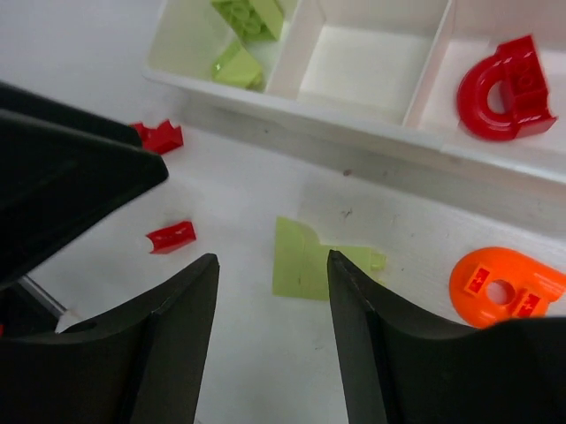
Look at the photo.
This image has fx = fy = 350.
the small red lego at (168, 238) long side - 3.3 cm
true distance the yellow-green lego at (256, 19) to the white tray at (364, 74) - 8.6 cm
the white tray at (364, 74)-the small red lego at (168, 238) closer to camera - The white tray
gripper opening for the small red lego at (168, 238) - 1.8 cm
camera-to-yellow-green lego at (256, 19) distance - 24.3 cm
